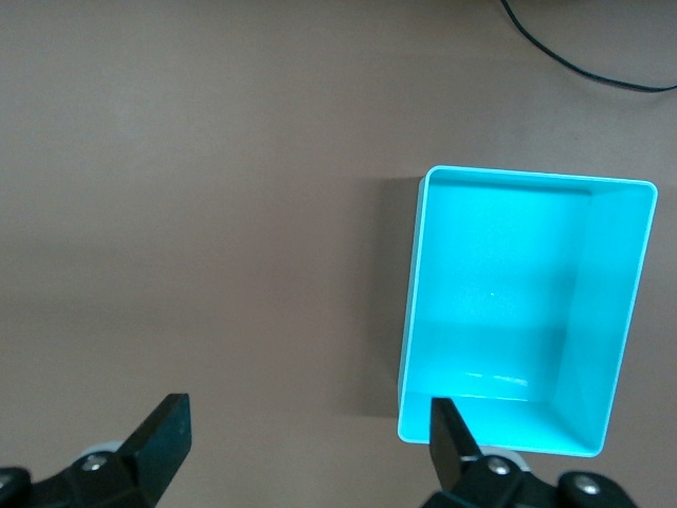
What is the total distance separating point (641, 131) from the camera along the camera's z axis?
1.661ft

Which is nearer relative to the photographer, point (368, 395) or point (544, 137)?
point (544, 137)

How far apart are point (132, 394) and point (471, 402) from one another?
483 millimetres

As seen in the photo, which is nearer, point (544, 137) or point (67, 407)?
point (544, 137)

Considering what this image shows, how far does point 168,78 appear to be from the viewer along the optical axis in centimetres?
51.3

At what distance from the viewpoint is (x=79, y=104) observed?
20.54 inches

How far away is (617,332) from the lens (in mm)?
470

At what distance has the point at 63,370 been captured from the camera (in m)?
0.587

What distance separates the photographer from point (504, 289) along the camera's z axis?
0.547 meters

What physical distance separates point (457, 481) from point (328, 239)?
17.40 inches

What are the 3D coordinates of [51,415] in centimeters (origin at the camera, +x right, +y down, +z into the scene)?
(-42.9, 23.7, 60.0)

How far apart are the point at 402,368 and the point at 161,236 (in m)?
0.364

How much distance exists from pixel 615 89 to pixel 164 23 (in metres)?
0.562

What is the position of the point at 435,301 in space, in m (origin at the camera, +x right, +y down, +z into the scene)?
(0.127, 0.061, 0.552)

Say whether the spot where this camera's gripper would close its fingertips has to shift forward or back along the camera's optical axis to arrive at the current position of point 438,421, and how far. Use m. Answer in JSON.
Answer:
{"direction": "back", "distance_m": 0.030}

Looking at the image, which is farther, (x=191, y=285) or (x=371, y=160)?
(x=191, y=285)

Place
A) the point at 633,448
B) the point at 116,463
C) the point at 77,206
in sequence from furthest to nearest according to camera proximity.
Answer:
1. the point at 633,448
2. the point at 77,206
3. the point at 116,463

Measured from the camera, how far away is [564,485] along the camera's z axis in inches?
3.79

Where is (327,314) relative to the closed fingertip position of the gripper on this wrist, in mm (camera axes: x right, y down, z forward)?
(-8, 21, 396)

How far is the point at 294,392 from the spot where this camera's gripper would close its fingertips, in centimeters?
44.2

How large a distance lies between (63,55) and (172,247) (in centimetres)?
27.3

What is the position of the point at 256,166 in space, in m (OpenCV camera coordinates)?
(-0.109, -0.115, 0.529)

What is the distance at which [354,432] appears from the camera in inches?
23.20

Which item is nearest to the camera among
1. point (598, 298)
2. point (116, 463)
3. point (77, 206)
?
point (116, 463)

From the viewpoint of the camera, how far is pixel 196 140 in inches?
20.67

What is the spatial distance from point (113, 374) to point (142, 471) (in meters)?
0.555

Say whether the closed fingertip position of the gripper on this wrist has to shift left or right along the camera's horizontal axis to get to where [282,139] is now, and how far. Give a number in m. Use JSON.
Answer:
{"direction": "left", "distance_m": 0.063}
